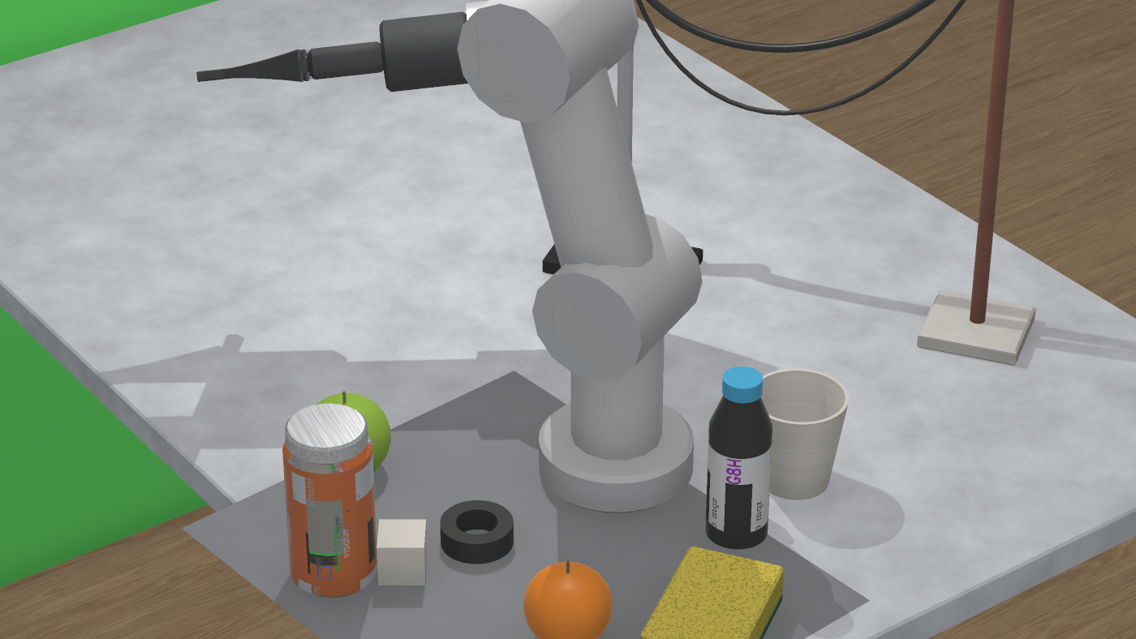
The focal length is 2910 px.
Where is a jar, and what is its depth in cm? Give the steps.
Pixel: (329, 500)
Edges: (324, 403), (336, 597)
Apparent size = sqrt((336 - 324)**2 + (597 - 403)**2) = 194 px
True size ~ 14.6 cm
Distance from the camera = focal length * true size / apparent size = 2910 * 14.6 / 194 = 219.0 cm
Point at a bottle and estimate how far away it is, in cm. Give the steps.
Pixel: (739, 463)
Edges: (707, 456), (770, 459)
Apparent size = sqrt((770 - 707)**2 + (459 - 456)**2) = 63 px
True size ~ 4.7 cm
Distance from the camera = focal length * true size / apparent size = 2910 * 4.7 / 63 = 217.1 cm
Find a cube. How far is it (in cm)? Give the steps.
Pixel: (402, 552)
Edges: (402, 520), (402, 585)
Apparent size = 585 - 520 = 65 px
True size ~ 4.8 cm
Distance from the camera = focal length * true size / apparent size = 2910 * 4.8 / 65 = 214.9 cm
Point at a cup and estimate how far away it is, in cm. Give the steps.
Pixel: (803, 430)
Edges: (802, 369), (814, 496)
Apparent size = sqrt((814 - 802)**2 + (496 - 369)**2) = 128 px
True size ~ 10.1 cm
Distance from the camera = focal length * true size / apparent size = 2910 * 10.1 / 128 = 229.6 cm
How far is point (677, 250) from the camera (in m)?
2.21
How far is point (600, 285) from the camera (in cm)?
214.8
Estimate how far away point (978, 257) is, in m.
2.42
